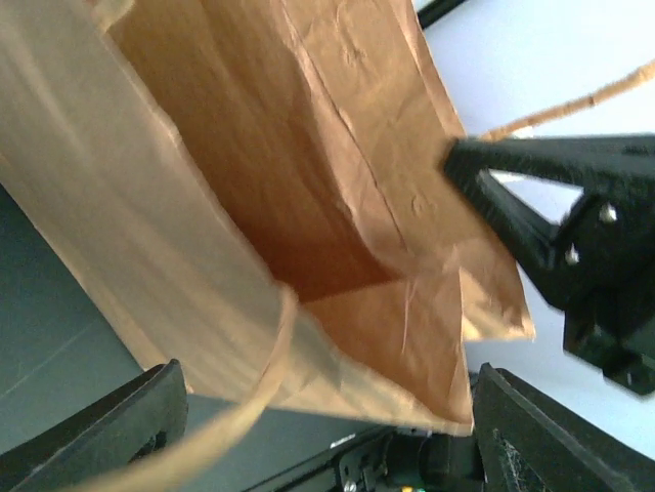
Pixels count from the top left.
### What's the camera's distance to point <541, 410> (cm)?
6.9 centimeters

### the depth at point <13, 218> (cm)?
30.9 centimeters

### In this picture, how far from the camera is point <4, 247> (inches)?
11.9 inches

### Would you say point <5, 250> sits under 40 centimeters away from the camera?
Yes

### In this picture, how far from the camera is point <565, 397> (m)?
0.668 meters

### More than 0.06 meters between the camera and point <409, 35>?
Yes

